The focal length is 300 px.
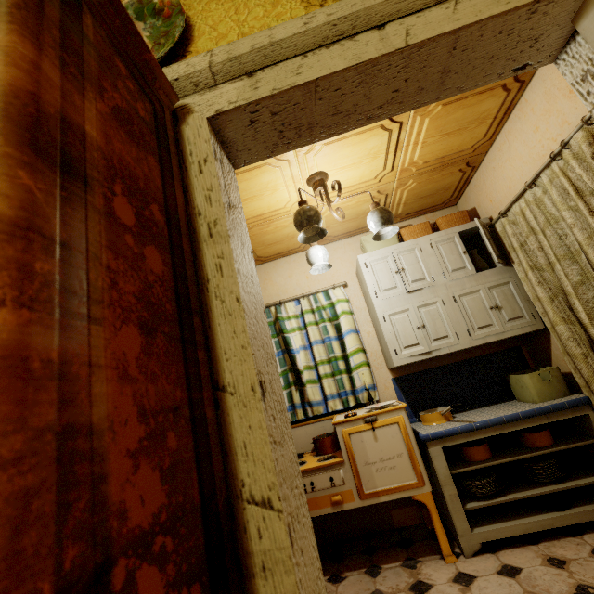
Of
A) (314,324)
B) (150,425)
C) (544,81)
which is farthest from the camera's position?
(314,324)

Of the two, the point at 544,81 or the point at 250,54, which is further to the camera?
the point at 544,81

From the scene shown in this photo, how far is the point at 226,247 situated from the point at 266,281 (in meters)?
2.86

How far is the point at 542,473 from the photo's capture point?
90.0 inches

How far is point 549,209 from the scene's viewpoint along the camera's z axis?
209 centimetres

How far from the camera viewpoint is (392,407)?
7.82 ft

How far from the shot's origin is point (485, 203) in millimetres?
2895

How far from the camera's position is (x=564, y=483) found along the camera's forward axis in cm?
216

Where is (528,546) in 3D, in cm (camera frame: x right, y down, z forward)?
(158, 170, 203)

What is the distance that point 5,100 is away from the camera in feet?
1.12

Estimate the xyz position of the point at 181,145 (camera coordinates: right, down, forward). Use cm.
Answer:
(-33, -43, 84)

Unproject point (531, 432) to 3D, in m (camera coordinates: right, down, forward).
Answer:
(1.95, 1.13, 2.47)

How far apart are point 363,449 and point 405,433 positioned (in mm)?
349

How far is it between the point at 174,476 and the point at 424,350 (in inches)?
99.8

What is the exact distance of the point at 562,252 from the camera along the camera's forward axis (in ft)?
6.63

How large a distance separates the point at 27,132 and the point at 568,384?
3.49 metres

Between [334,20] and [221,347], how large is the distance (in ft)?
3.05

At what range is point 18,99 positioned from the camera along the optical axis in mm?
351

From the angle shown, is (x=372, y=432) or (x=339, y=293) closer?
(x=372, y=432)

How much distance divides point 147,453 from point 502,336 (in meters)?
2.92

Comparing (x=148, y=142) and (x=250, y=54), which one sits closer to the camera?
(x=148, y=142)

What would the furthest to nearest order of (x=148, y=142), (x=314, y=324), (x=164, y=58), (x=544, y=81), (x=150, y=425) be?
(x=314, y=324)
(x=544, y=81)
(x=164, y=58)
(x=148, y=142)
(x=150, y=425)

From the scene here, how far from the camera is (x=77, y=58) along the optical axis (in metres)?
0.48
